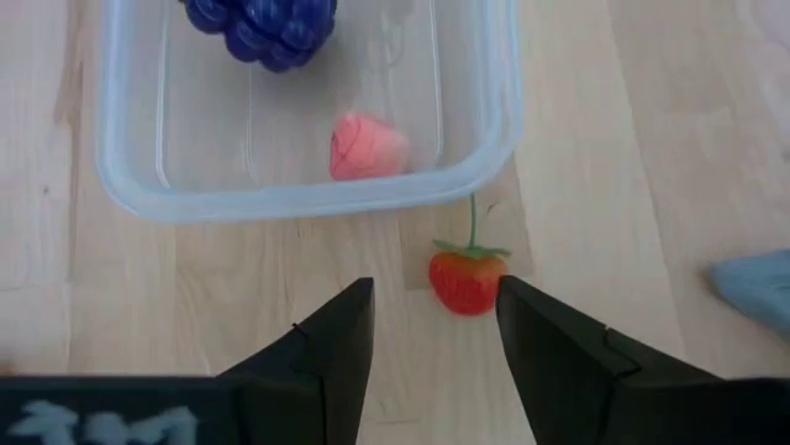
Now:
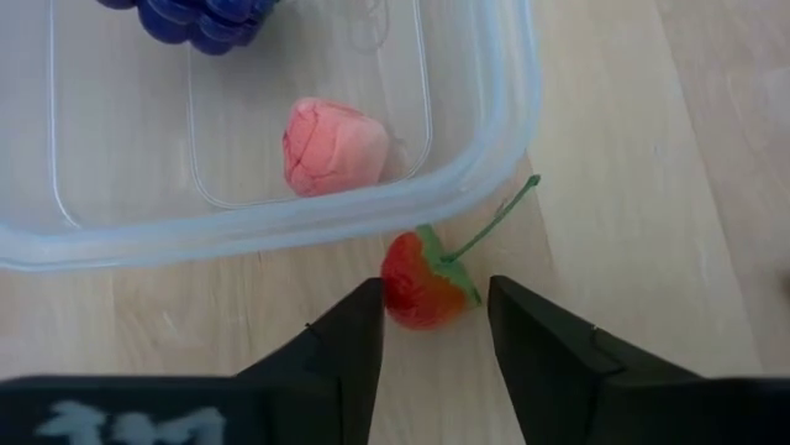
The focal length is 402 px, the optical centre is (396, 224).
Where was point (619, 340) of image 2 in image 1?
on the gripper
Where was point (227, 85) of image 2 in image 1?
[280, 96]
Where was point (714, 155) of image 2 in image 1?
[657, 173]
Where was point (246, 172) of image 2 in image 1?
[291, 165]
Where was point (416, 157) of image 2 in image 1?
[429, 162]
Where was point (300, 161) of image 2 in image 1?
[345, 157]
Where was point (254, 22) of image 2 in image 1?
[311, 51]
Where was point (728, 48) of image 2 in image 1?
[671, 94]
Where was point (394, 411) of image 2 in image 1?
[401, 358]
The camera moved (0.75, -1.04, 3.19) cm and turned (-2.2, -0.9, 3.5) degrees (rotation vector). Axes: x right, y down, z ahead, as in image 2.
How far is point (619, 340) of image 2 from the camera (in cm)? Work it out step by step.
Same point in image 1: it moves with the camera, so can't triangulate
Depth by eye ≈ 6.9 cm
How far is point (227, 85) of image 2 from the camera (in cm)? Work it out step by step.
Same point in image 1: (280, 96)
Lens distortion: small
Corrected for the turn = (280, 96) rotated by (2.2, 0.9, -3.5) degrees = (277, 87)
Disparity in x = 277 - 227 = 50 px
Pixels from centre = 277 - 396 = -119 px
Depth = (focal length · move right - pixels from centre · move ahead) / disparity = (402 · 0.75 - (-119) · 3.19) / 50 = (301.5 - (-379.61)) / 50 = 681.11 / 50 = 13.6 cm
